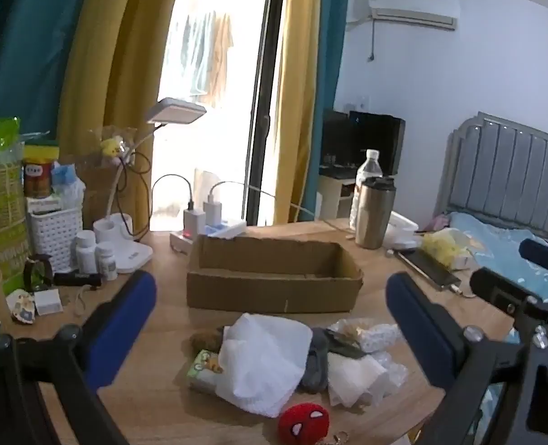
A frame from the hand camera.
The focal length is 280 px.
(1) Which object lies further away from the lens, the surface at 408,135 or the surface at 306,213?
Solution: surface at 408,135
(2) depth of the surface at 275,310
Report lengths in meters. Digits only.
Solution: 0.40
(3) Could you estimate how far the surface at 397,3 is from the camera? Report lengths in meters. Digits only.
Solution: 1.63
(4) How far do you reckon the surface at 164,192 is from the surface at 306,213? Report lengths in meters. Digits only.
Solution: 1.16
(5) What distance is there between the surface at 275,310 and the surface at 408,135? Report lengths in meters. Digits only.
Solution: 2.19
